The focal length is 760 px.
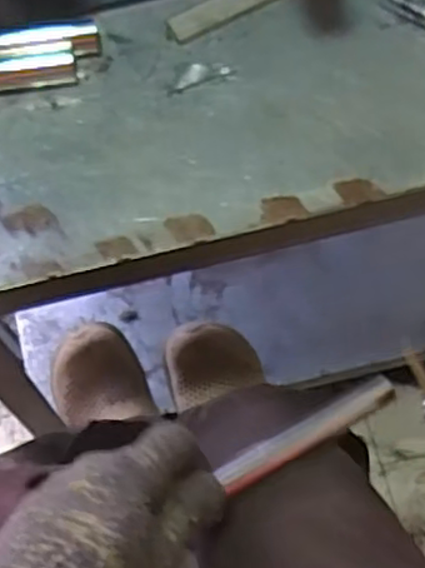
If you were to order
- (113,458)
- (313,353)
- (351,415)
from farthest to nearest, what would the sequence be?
1. (313,353)
2. (351,415)
3. (113,458)

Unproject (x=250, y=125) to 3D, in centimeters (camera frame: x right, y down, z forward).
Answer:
(2.7, -11.1, 59.4)

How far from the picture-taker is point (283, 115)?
59.9cm

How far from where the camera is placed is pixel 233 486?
0.413 metres

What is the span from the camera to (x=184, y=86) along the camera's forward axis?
1.988ft

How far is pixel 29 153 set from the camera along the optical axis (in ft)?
1.925

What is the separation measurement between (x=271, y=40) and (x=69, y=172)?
0.601ft

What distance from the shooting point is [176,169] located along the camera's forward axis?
0.580m

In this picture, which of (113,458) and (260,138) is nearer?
(113,458)

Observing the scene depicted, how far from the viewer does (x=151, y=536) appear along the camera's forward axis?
0.353 metres

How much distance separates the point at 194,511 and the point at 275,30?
391mm

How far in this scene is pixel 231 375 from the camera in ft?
2.831

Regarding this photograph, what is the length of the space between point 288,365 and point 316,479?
1.650ft

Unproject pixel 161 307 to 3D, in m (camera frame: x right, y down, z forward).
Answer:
(-0.064, 0.032, 0.965)

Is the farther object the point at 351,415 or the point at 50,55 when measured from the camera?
the point at 50,55

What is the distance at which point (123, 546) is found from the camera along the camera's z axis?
343mm

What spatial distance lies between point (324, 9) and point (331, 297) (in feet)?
1.345

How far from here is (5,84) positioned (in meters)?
0.607

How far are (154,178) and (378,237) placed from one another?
0.482 m

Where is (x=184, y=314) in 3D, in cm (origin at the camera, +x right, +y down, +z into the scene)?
(-3.6, 4.1, 96.3)

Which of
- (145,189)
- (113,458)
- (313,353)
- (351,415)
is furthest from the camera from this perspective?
(313,353)

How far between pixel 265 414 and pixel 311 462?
54 mm
